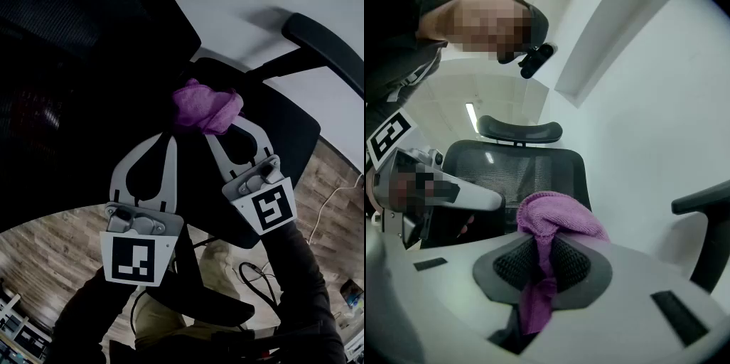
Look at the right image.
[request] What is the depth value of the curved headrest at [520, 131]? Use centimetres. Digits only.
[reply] 41.1
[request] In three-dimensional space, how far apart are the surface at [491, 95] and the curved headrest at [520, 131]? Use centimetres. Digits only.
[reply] 279.8
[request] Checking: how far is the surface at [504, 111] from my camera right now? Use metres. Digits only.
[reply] 2.526
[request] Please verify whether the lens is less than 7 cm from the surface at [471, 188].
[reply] No
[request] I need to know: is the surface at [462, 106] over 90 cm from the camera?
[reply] Yes
